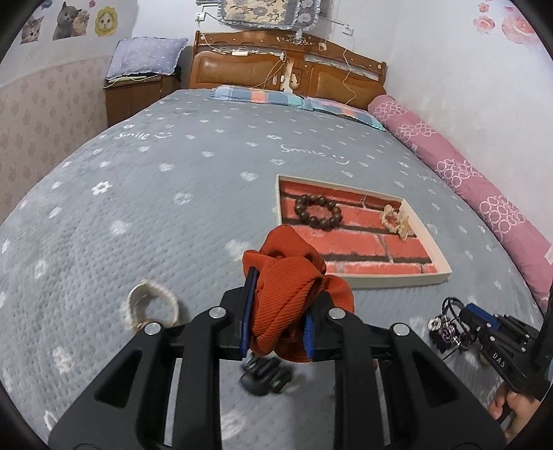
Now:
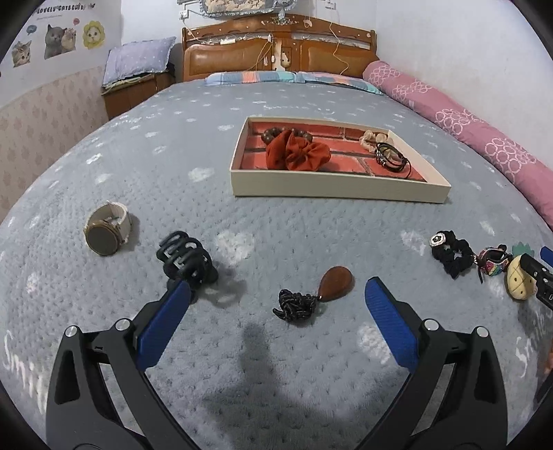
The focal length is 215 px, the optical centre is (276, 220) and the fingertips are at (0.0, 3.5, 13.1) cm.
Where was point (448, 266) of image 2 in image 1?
[440, 344]
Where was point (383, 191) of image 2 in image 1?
[399, 282]
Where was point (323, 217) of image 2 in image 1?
[356, 309]
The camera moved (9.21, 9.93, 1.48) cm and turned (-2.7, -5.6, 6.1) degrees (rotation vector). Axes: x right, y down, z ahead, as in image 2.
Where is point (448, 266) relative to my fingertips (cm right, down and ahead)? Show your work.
Match in image 1: (440, 344)
Lens distortion: too large to triangulate
Depth by eye ≈ 17.2 cm
Right of the camera ≈ 18.7 cm
Down from the camera ≈ 4.9 cm
Offset = (right, down, depth) - fingertips = (18.7, 4.9, 17.2) - (0.0, 3.5, 13.1) = (18.7, 1.4, 4.1) cm
If I closed now, would that point be between the fingertips? no
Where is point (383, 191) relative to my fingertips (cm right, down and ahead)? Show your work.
Match in image 1: (399, 282)
Lens distortion: too large to triangulate
Depth by eye ≈ 25.4 cm
Right of the camera ≈ 14.0 cm
Down from the camera ≈ -3.8 cm
Offset = (right, down, depth) - fingertips = (14.0, -3.8, 25.4) - (0.0, 3.5, 13.1) = (14.0, -7.3, 12.3) cm
If I closed now, would that point be between the fingertips? no
